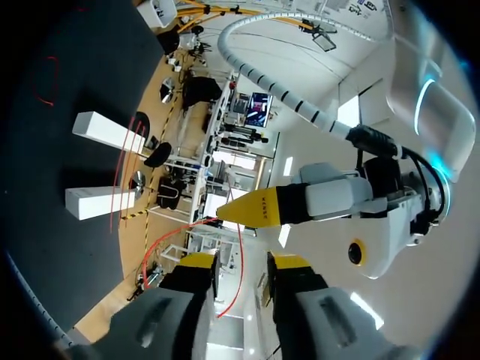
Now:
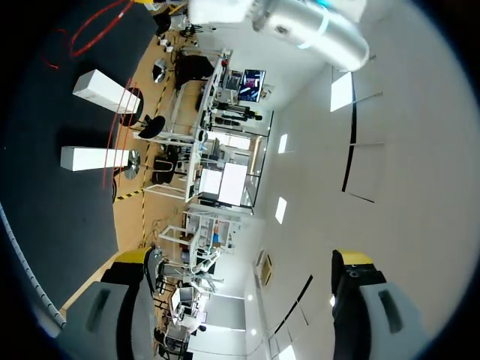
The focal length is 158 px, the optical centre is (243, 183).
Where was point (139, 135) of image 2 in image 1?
[145, 162]
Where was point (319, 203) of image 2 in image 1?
[323, 230]
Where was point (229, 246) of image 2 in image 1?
[231, 267]
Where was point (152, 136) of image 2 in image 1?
[158, 165]
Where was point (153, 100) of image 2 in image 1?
[160, 121]
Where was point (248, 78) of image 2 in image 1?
[256, 102]
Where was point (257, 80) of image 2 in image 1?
[265, 104]
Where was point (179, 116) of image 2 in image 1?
[186, 137]
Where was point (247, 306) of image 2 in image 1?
[246, 325]
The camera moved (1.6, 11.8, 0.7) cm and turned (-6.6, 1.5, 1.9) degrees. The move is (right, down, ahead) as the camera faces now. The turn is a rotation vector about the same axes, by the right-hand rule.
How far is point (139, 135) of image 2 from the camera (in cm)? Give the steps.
In image 1: (145, 162)
Lens distortion: too large to triangulate
Estimated depth ≈ 95.8 cm
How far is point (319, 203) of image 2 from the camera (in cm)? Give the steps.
In image 1: (323, 230)
Lens distortion: too large to triangulate
Estimated depth ≈ 221.6 cm
